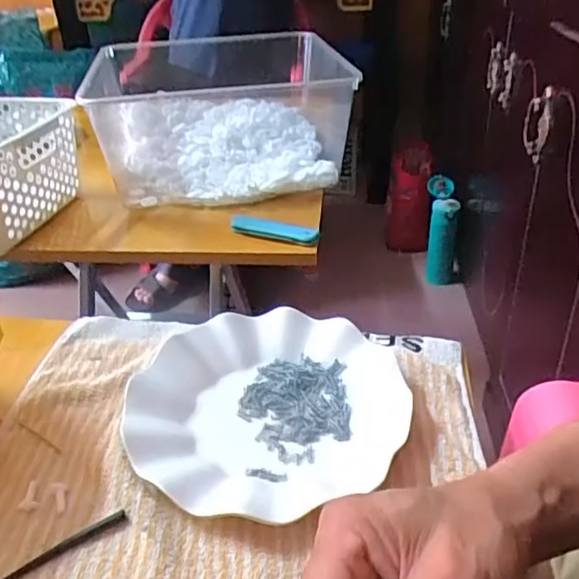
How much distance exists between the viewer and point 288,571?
12.01 inches

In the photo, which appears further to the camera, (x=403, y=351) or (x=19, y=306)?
(x=19, y=306)

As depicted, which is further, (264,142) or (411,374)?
(264,142)

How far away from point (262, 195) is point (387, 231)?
100.5 cm

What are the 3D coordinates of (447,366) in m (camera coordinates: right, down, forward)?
(0.119, 0.058, 0.440)

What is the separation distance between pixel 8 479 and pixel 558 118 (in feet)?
2.160

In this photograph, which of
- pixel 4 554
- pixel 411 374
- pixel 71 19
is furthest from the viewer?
pixel 71 19

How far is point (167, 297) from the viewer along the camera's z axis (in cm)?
136.6

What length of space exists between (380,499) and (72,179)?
1.936ft

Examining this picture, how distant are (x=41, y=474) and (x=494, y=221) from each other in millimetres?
1263

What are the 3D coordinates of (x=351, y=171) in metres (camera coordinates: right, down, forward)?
(0.209, -0.396, 1.962)

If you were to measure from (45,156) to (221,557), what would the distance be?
0.505m

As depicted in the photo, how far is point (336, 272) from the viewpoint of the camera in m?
1.660

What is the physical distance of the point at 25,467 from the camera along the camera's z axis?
0.373 meters

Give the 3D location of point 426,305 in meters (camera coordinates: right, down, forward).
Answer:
(0.348, 0.041, 1.492)

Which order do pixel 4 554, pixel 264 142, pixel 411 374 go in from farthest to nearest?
1. pixel 264 142
2. pixel 411 374
3. pixel 4 554

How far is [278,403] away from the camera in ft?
1.321

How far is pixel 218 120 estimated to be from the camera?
80.2 cm

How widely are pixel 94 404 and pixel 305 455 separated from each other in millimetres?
159

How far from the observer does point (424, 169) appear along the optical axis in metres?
1.622

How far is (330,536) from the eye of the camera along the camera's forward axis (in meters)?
0.243

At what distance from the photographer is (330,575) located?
230mm

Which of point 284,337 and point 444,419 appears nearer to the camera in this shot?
point 444,419
